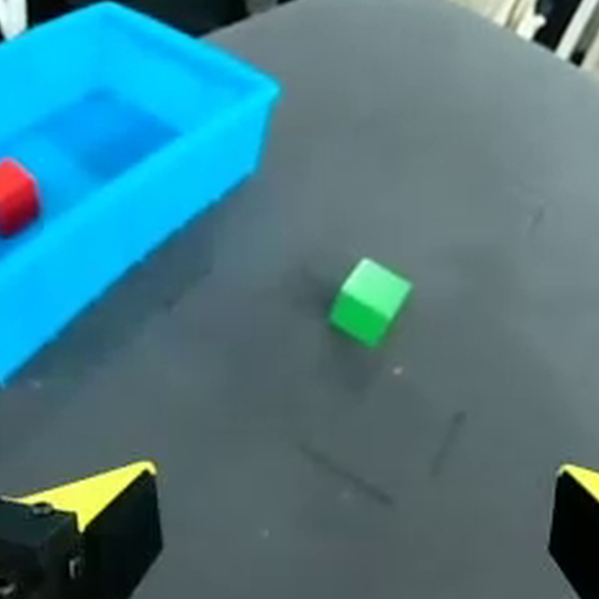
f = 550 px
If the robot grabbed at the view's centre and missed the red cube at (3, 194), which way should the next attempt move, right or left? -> left
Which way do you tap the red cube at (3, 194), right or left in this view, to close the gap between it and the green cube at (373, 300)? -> right
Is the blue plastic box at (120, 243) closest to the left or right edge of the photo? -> left
